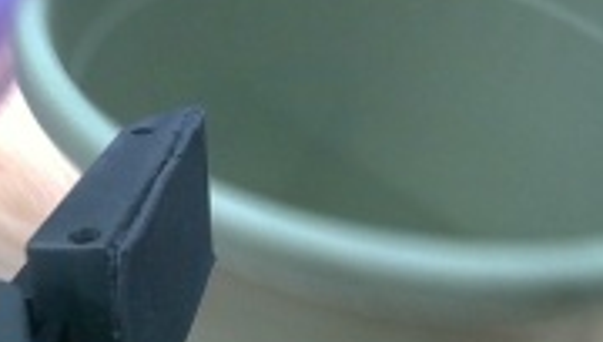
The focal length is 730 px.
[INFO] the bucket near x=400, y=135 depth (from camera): 13.1 in
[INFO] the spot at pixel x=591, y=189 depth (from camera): 11.1 in
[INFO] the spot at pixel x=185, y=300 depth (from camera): 3.6 in
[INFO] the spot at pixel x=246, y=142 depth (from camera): 12.5 in
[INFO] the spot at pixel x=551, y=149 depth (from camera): 11.8 in
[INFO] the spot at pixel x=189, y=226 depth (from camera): 3.6 in
